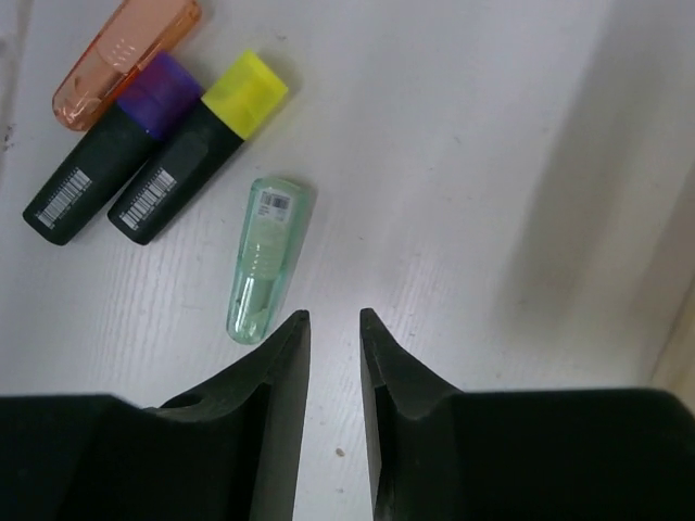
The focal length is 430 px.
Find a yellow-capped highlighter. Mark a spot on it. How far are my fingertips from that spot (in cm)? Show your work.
Where the fingertips would meet: at (334, 319), depth ≈ 14.9 cm
Yellow-capped highlighter: at (232, 109), depth ≈ 19.4 cm
Ahead = object depth - fingertip depth = 19.4 - 14.9 = 4.5 cm
Right of the fingertips ≈ -4.8 cm
Down from the fingertips ≈ -8.9 cm
Total distance = sqrt(ahead^2 + right^2 + down^2) = sqrt(4.5^2 + (-4.8)^2 + (-8.9)^2) = 11.1 cm
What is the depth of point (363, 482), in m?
0.244
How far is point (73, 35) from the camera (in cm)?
19.8
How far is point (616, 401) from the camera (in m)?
0.033
